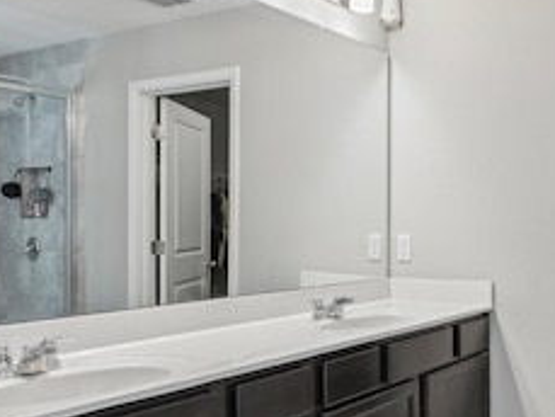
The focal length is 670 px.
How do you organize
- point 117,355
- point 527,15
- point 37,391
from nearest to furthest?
1. point 37,391
2. point 117,355
3. point 527,15

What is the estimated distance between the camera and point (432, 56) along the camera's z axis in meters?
2.92

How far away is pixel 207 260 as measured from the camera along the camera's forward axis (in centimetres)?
249

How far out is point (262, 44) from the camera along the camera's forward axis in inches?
103

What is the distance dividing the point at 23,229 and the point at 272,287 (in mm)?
930

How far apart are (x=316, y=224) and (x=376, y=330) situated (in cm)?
73

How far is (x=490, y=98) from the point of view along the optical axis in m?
2.71

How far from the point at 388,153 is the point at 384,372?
119 cm

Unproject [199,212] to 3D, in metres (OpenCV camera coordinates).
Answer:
(-0.23, 0.02, 2.49)

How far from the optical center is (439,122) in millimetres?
2887

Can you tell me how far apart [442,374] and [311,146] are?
1080 mm

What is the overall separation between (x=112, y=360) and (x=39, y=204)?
475 mm

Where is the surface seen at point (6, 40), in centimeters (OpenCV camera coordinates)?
(-67, -45, 209)

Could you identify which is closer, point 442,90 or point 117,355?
point 117,355

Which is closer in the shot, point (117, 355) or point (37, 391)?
point (37, 391)

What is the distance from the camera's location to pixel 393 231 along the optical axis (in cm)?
306

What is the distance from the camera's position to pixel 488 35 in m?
2.73

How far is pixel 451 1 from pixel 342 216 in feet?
3.48

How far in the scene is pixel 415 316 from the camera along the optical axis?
100 inches

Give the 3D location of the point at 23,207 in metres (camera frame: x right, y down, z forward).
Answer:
(-0.64, 0.00, 2.09)

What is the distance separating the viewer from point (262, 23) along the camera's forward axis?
260cm

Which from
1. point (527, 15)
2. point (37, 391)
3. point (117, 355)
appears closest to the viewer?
point (37, 391)
